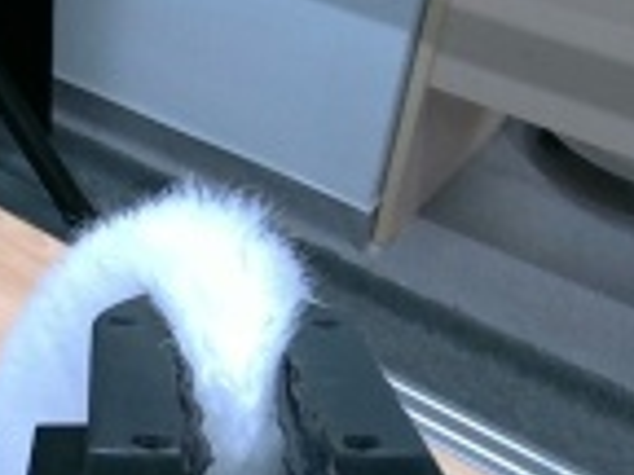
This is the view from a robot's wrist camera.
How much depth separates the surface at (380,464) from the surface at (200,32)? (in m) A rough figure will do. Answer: It's 1.6 meters farther away.
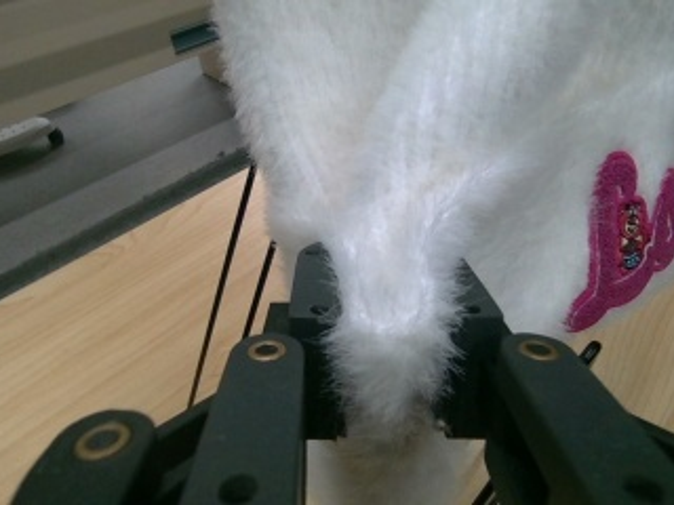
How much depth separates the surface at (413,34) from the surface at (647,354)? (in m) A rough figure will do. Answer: It's 0.2 meters farther away.
